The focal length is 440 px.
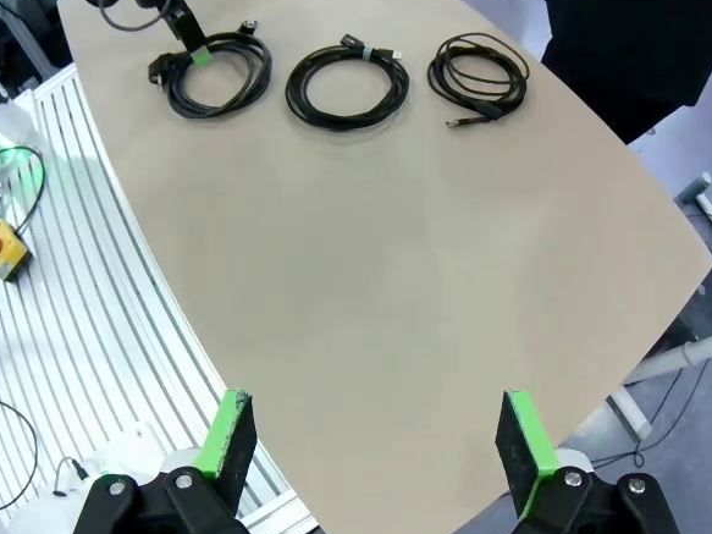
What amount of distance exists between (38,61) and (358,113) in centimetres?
185.8

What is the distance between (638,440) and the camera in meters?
1.204

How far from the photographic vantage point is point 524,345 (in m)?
0.431

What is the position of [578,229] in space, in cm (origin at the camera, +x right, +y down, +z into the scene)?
(26.6, -4.7, 47.9)

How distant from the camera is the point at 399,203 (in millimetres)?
489

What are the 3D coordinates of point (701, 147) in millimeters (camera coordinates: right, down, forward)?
(1745, -631, 1666)

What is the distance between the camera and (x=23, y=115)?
70.6 cm

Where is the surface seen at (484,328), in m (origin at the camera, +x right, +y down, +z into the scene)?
(0.133, 0.063, 0.438)

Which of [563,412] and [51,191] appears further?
[51,191]

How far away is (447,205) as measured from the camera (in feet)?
1.601

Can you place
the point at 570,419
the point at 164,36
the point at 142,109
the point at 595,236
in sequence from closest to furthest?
the point at 570,419 < the point at 595,236 < the point at 142,109 < the point at 164,36

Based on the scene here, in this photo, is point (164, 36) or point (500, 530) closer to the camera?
point (164, 36)

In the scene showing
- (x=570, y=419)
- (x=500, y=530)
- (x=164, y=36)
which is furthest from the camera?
(x=500, y=530)

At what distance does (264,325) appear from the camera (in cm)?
43.9

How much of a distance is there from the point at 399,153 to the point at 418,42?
0.697ft

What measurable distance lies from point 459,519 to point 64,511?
1.274 ft

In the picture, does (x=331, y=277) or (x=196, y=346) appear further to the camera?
(x=196, y=346)

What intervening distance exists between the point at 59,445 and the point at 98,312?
0.726ft

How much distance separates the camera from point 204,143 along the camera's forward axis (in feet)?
1.708

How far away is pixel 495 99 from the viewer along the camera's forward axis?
21.40 inches

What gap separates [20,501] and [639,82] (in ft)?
4.113

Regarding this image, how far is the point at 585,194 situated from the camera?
19.53 inches

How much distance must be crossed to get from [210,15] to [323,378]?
60.3 cm
